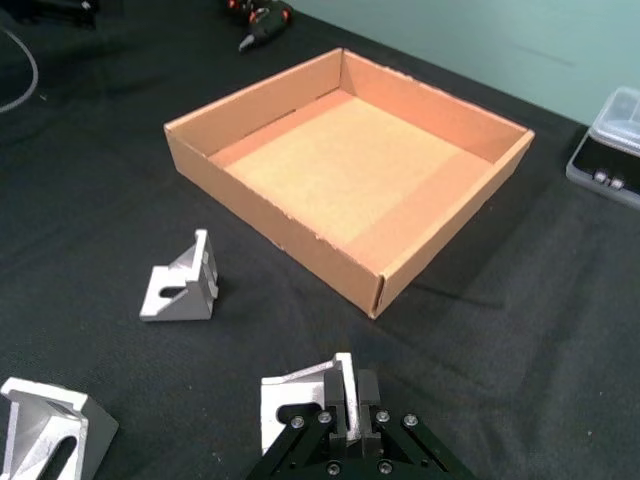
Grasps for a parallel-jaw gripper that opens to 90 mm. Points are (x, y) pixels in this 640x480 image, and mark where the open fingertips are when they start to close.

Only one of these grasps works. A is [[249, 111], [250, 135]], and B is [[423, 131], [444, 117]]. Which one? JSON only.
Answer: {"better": "B", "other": "off_balance"}

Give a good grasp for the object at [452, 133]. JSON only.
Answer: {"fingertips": [[255, 263], [305, 220]]}

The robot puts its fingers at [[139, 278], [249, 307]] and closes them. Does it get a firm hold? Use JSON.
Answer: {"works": true}

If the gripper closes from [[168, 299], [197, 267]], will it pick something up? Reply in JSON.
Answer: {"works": false, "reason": "too_narrow"}

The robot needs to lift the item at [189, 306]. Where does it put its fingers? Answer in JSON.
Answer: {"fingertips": [[143, 276], [240, 287]]}

